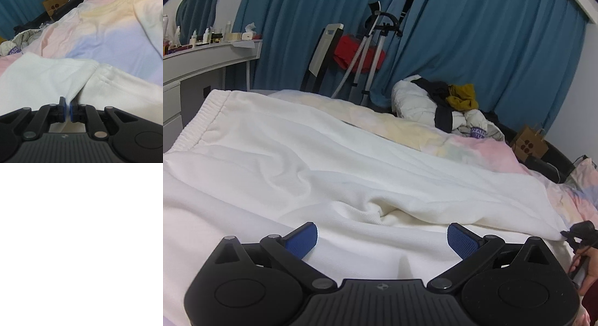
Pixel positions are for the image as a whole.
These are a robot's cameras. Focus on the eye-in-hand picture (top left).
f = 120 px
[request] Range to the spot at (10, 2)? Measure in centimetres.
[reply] 111.2 centimetres
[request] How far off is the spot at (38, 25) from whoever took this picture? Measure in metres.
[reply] 1.346 metres
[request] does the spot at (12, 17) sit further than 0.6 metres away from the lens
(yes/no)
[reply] Yes
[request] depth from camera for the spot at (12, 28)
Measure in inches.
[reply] 48.8 inches
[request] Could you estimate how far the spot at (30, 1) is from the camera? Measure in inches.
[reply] 50.5 inches
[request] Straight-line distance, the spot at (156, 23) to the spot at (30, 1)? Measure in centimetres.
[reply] 165.5 centimetres
